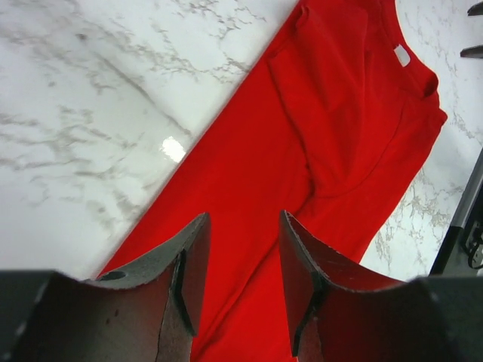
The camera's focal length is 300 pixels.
Lining my fingers up with the red cloth seen at <324, 136> takes a sideways move of 8.2 cm to the right.
For the fingertips to be even with the red cloth seen at <324, 136>, the arm must advance 14.6 cm.
